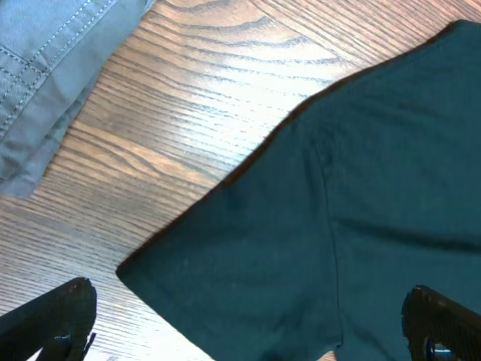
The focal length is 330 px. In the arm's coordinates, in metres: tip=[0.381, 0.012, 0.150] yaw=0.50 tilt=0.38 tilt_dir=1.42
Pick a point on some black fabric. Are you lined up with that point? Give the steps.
Black fabric: at (403, 192)
Spot straight below the gripper: (201, 193)
Error right in the picture ≈ 0.177 m
Error up in the picture ≈ -0.004 m
Picture right, in the arm's axes = (cos(yaw), sin(yaw)) = (cos(0.50), sin(0.50)) = (0.878, 0.479)
Picture up, in the arm's axes = (-sin(yaw), cos(yaw)) = (-0.479, 0.878)
Move = error right · picture right + error up · picture up = 0.177 · (0.878, 0.479) + (-0.004) · (-0.479, 0.878) = (0.157, 0.081) m
Target = tip + move = (0.381, 0.012) + (0.157, 0.081) = (0.538, 0.093) m
Distance to move = √(0.157² + 0.081²) = 0.177 m
Lined up (within 0.02 m)? 0.177 ≥ 0.02, so no
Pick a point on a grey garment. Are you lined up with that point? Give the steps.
Grey garment: at (8, 95)
Spot straight below the gripper: (201, 193)
Error right in the picture ≈ -0.098 m
Error up in the picture ≈ 0.064 m
Picture right, in the arm's axes = (cos(yaw), sin(yaw)) = (cos(0.50), sin(0.50)) = (0.878, 0.479)
Picture up, in the arm's axes = (-sin(yaw), cos(yaw)) = (-0.479, 0.878)
Move = error right · picture right + error up · picture up = -0.098 · (0.878, 0.479) + 0.064 · (-0.479, 0.878) = (-0.117, 0.009) m
Target = tip + move = (0.381, 0.012) + (-0.117, 0.009) = (0.264, 0.021) m
Distance to move = √((-0.117)² + 0.009²) = 0.117 m
Lined up (within 0.02 m)? 0.117 ≥ 0.02, so no
